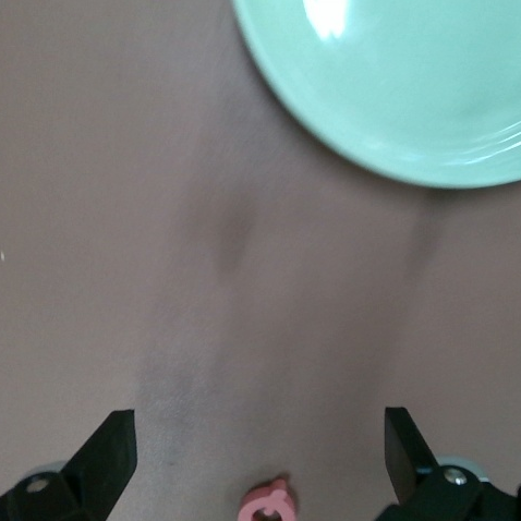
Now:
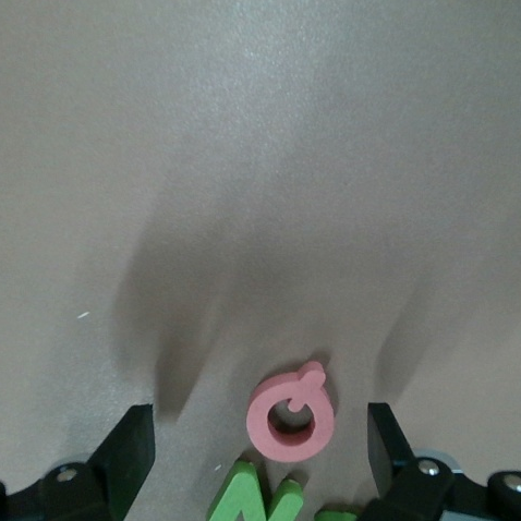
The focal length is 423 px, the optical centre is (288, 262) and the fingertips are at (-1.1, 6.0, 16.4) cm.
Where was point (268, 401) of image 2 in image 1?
[251, 509]
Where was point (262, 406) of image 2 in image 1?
[248, 512]
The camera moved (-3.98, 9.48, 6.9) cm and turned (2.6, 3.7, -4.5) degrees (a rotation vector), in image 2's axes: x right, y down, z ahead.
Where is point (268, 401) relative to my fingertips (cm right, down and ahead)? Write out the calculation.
Match in image 1: (251, 509)
Lens distortion: small
Corrected for the turn = (251, 509) rotated by (-2.6, -3.7, 4.5) degrees = (201, 533)
Disparity in y = 533 − 401 = 132 px
Pixels from centre = 533 − 262 = 271 px
Depth = (focal length × move down − pixels from centre × move ahead) ÷ disparity = (423 × 9.48 − 271 × 6.9) ÷ 132 = (4010.04 − 1869.9) ÷ 132 = 2140.14 ÷ 132 = 16.2 cm
Right of the camera = (x − centre x) × depth ÷ focal length = (268 − 288) × 16.2 ÷ 423 = -0.8 cm
Down from the camera = (y − centre y) × depth ÷ focal length = (401 − 262) × 16.2 ÷ 423 = 5.3 cm
From the fingertips = (right, down, depth) − fingertips = (-0.8, 5.3, 16.2) − (-1.1, 6.0, 16.4) = (0.3, -0.7, -0.2) cm
Would closing now pinch that exact spot? yes
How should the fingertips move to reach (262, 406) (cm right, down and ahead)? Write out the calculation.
Match in image 1: (248, 512)
Lens distortion: small
Corrected for the turn = (248, 512) rotated by (-2.6, -3.7, 4.5) degrees = (198, 536)
Disparity in y = 536 − 406 = 130 px
Pixels from centre = 536 − 262 = 274 px
Depth = (focal length × move down − pixels from centre × move ahead) ÷ disparity = (423 × 9.48 − 274 × 6.9) ÷ 130 = (4010.04 − 1890.6) ÷ 130 = 2119.44 ÷ 130 = 16.3 cm
Right of the camera = (x − centre x) × depth ÷ focal length = (262 − 288) × 16.3 ÷ 423 = -1.0 cm
Down from the camera = (y − centre y) × depth ÷ focal length = (406 − 262) × 16.3 ÷ 423 = 5.5 cm
From the fingertips = (right, down, depth) − fingertips = (-1.0, 5.5, 16.3) − (-1.1, 6.0, 16.4) = (0.1, -0.5, -0.1) cm
Would closing now pinch that exact spot? yes
